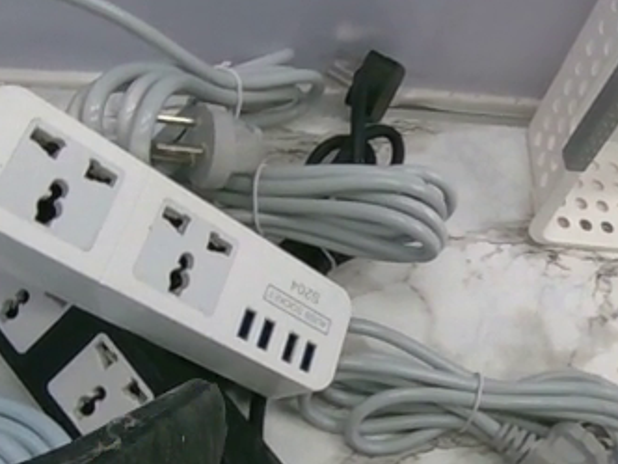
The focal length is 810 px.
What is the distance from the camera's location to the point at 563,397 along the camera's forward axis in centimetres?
36.7

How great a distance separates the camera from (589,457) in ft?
1.180

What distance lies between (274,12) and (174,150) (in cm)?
13.4

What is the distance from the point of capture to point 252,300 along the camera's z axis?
1.084 feet

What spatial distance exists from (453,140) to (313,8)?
0.367 feet

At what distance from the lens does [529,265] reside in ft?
1.473

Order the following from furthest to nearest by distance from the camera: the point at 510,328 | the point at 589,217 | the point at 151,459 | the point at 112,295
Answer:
the point at 589,217
the point at 510,328
the point at 112,295
the point at 151,459

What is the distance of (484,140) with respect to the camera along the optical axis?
48.7 centimetres

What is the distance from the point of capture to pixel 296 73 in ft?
1.395

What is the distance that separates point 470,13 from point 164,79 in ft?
0.620

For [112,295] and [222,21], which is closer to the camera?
[112,295]

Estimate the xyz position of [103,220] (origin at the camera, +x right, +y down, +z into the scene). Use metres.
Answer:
(-0.068, -0.003, 0.301)

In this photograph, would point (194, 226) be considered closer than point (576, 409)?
Yes

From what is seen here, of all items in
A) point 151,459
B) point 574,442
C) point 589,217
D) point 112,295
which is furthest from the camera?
point 589,217

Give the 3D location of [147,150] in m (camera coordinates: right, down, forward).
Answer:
(-0.057, -0.030, 0.325)

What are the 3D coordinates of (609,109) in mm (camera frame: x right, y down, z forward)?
(140, -59, 364)

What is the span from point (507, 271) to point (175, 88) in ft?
0.681

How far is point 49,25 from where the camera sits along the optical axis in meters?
0.436

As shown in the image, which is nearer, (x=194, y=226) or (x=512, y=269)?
(x=194, y=226)

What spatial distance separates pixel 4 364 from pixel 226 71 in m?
0.160

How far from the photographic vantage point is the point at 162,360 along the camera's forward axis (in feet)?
1.084

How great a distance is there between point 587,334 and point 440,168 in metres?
0.128

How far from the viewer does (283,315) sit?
0.338 meters
